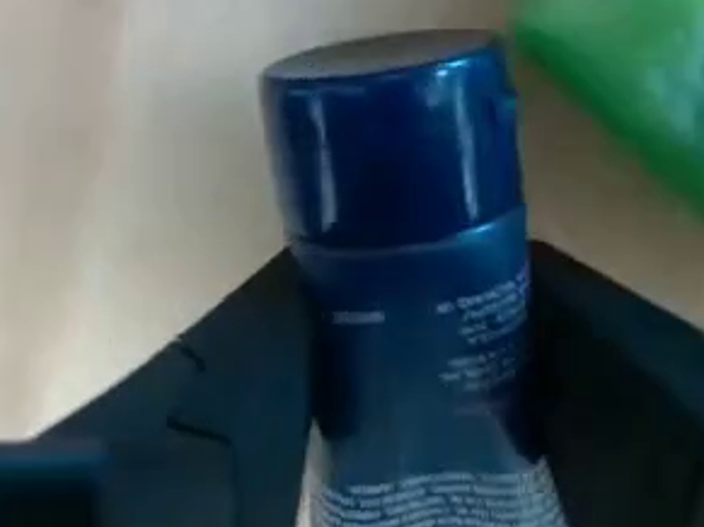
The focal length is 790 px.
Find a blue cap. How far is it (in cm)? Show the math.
Pixel: (390, 107)
Opposite edges: (272, 158), (514, 123)
Span in pixels = sqrt((514 - 272)**2 + (158 - 123)**2) = 245 px
Actual span ~ 2.6 cm
Distance = focal length * actual span / span in pixels = 790 * 2.6 / 245 = 8.4 cm
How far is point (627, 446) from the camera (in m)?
0.072
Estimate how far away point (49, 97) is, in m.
0.121
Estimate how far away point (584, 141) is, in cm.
11.2
